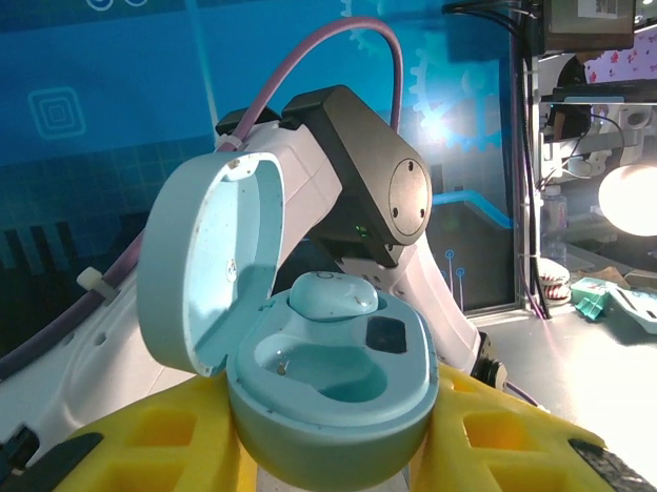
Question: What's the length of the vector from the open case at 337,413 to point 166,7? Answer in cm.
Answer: ~72.9 centimetres

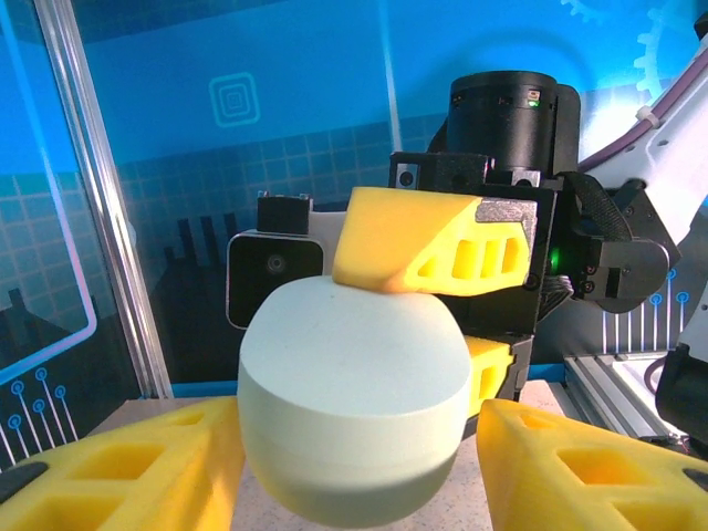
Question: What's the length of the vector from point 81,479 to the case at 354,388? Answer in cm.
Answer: ~4.1 centimetres

